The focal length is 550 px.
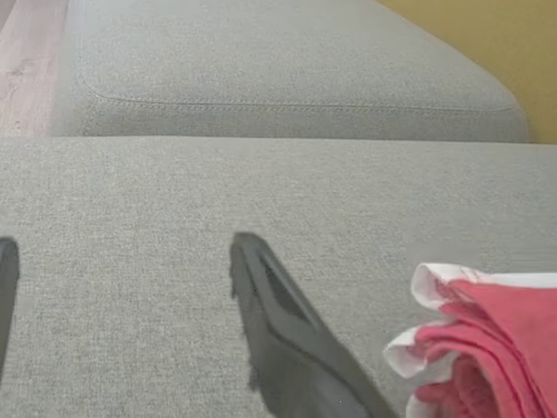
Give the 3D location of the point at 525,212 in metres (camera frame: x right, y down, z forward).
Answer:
(0.149, 0.002, 0.391)

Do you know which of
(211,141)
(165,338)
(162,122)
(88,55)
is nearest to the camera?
(165,338)

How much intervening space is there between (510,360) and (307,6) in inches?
29.93

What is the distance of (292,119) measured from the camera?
2.037 ft

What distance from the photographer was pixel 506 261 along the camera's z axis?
33.8 cm

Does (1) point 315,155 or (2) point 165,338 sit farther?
(1) point 315,155

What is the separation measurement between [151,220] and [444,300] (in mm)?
161

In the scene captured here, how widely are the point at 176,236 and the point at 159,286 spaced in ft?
0.140

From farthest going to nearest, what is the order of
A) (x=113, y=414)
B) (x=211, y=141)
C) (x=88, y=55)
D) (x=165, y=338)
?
(x=88, y=55) → (x=211, y=141) → (x=165, y=338) → (x=113, y=414)

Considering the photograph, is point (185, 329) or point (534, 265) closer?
point (185, 329)

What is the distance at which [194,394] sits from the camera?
0.221 m

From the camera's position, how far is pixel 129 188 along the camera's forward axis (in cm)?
34.2

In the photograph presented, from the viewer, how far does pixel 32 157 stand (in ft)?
1.194

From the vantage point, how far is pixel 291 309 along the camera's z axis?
90 mm

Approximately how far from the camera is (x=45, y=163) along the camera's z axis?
1.179 feet

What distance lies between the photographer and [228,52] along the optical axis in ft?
2.155

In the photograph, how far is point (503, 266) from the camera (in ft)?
1.094

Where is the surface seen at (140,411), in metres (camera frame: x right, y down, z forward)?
(-0.053, 0.080, 0.208)

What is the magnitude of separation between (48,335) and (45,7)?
209.9 cm

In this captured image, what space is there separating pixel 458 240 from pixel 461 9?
67.5 cm

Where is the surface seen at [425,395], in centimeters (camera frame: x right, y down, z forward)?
(5.2, 6.8, 22.1)

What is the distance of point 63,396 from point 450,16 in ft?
2.933
